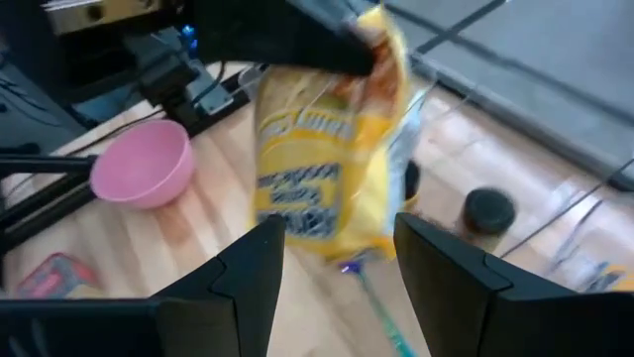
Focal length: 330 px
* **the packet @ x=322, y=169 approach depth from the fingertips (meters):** 0.05
